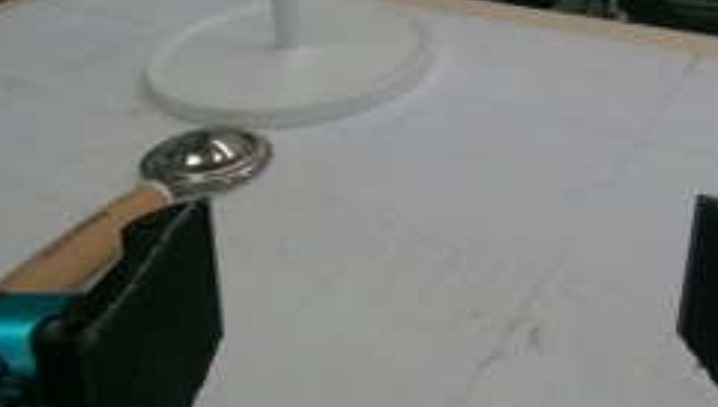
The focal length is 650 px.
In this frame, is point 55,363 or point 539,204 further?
point 539,204

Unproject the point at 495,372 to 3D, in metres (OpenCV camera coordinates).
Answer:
(0.050, 0.062, 0.234)

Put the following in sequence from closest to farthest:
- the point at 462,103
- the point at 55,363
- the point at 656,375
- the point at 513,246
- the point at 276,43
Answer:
the point at 55,363
the point at 656,375
the point at 513,246
the point at 462,103
the point at 276,43

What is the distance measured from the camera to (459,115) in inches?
15.55

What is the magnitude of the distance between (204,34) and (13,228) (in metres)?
0.234

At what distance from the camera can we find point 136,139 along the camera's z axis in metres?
0.403

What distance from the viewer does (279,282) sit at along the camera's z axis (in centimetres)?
28.4

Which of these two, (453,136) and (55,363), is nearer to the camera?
(55,363)

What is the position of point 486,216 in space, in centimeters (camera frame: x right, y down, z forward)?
(6.1, 0.6, 31.0)

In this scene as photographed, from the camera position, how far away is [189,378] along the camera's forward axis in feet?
0.292

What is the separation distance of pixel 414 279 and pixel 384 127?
0.446 feet

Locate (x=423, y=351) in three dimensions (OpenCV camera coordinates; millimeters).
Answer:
(25, 56, 245)

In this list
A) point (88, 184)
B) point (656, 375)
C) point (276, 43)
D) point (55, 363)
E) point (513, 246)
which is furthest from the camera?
point (276, 43)

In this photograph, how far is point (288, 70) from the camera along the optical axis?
44.1 cm

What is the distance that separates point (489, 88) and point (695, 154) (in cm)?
13.4

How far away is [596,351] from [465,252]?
0.242 ft

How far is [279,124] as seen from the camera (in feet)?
1.307

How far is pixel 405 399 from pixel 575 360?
0.065m

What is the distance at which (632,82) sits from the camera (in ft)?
1.346

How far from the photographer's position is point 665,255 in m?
0.277

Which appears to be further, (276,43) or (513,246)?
(276,43)

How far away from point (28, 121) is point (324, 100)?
0.201 meters

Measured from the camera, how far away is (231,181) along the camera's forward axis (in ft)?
1.152
